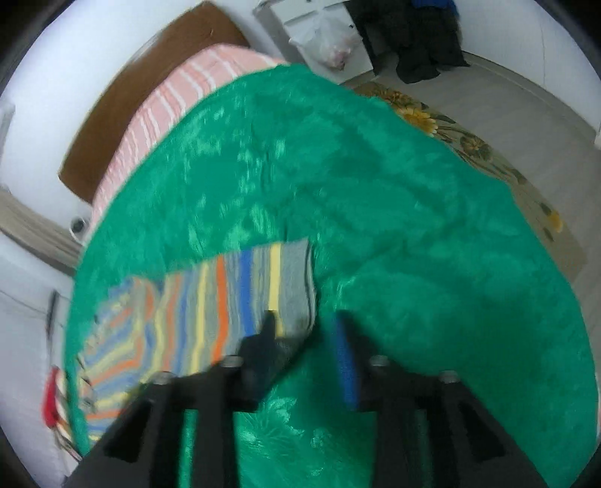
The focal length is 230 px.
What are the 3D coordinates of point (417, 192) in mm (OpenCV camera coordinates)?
(89, -51, 161)

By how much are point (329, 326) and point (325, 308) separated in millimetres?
10

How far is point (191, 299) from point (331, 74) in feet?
4.944

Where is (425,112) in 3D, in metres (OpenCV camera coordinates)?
(0.623, -0.739, 0.892)

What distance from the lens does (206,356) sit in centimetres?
17.4

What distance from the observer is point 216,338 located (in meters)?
0.176

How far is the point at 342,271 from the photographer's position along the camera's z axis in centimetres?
13.6

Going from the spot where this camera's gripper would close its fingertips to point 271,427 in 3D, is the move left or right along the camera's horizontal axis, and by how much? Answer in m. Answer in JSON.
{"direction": "left", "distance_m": 0.022}

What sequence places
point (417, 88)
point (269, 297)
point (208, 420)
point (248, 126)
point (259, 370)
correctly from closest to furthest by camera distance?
point (208, 420), point (259, 370), point (269, 297), point (248, 126), point (417, 88)

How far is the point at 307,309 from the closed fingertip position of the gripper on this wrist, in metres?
0.007

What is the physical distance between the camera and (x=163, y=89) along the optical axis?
2.854ft

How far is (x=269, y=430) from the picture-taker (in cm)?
12.2

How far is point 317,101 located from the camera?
1.014 ft

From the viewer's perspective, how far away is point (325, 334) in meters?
0.131

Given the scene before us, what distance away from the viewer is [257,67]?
0.696 meters

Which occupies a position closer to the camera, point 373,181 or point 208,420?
point 208,420

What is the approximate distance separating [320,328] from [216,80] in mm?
1180

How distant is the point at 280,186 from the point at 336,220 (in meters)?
0.079

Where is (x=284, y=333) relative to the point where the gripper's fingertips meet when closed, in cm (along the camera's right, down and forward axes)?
(-1.2, 0.9, 0.4)

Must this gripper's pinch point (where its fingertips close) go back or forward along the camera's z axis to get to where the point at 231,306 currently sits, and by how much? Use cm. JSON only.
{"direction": "forward", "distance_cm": 4.6}

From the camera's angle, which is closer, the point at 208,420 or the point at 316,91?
the point at 208,420

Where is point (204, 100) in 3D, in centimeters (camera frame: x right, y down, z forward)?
(-34.5, -55.1, 62.1)

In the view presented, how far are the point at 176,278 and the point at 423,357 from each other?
240mm

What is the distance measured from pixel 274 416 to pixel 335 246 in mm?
120

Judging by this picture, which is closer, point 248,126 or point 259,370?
point 259,370

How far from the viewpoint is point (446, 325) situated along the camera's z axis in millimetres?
107

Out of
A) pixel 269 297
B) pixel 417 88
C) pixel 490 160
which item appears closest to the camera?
pixel 269 297
